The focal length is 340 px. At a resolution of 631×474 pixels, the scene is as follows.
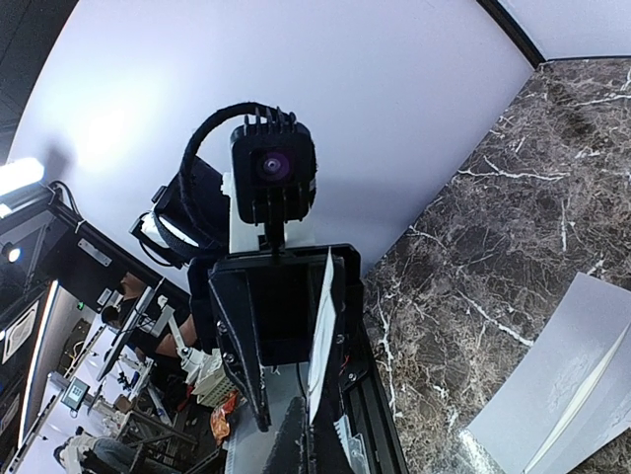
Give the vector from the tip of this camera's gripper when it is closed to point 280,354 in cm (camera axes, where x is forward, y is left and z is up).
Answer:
(9.6, 1.5, -1.6)

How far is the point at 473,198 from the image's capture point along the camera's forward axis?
0.56m

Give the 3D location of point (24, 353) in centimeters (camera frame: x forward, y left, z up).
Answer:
(366.9, 426.7, -174.1)

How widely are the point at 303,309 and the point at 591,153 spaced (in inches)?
18.69

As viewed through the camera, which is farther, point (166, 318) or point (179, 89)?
point (166, 318)

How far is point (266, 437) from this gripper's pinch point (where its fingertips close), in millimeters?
669

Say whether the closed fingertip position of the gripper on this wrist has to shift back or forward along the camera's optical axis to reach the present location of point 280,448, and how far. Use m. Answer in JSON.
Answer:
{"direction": "back", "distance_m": 0.028}

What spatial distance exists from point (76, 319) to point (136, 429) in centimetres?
372.9

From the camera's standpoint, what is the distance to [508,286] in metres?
0.39

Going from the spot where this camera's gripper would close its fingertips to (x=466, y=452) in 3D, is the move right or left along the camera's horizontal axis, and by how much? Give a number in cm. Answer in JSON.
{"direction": "right", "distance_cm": 17.6}

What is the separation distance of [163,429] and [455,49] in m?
3.73

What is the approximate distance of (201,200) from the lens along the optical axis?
0.24m

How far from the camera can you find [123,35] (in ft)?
1.87

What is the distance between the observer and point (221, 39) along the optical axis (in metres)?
0.59

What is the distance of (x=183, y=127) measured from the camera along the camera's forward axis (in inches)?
25.85

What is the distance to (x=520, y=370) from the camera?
30.1cm

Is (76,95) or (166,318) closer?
(76,95)

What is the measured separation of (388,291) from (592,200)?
1.305 ft

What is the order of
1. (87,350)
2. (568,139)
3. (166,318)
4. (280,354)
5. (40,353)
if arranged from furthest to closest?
(40,353) → (87,350) → (166,318) → (568,139) → (280,354)

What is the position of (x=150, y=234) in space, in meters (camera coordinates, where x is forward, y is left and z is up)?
(0.456, 0.226, 0.005)

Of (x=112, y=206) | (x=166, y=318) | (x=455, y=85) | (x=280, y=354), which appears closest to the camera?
(x=280, y=354)

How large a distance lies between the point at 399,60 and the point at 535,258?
48.3cm

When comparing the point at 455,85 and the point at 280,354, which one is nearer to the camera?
the point at 280,354

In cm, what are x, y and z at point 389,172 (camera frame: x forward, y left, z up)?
(70.8, -18.2, 14.1)

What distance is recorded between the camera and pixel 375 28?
1.970ft

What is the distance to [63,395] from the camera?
8.148ft

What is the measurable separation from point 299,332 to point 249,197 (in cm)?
8.3
